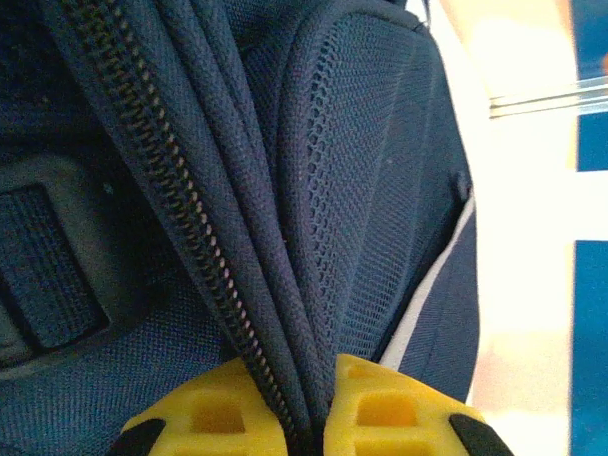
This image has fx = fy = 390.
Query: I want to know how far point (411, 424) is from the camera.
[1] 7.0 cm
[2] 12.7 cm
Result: 1
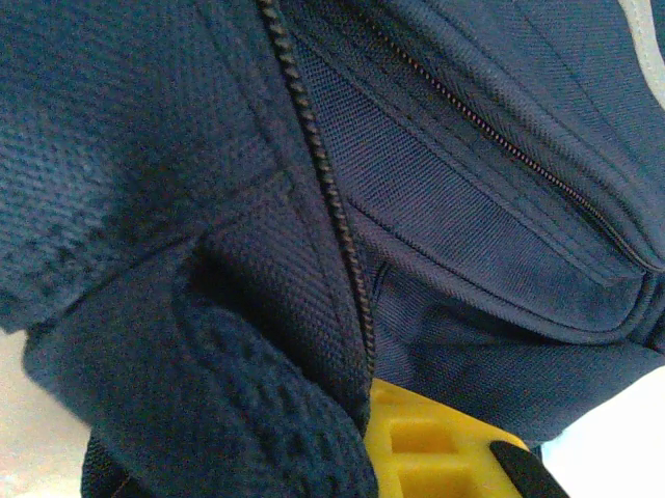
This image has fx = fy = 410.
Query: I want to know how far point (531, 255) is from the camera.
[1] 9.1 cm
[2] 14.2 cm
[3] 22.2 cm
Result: 2
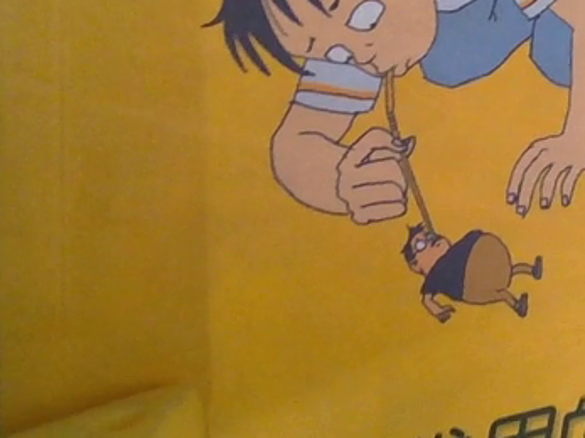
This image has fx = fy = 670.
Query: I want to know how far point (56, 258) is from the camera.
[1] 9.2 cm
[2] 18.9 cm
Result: 1
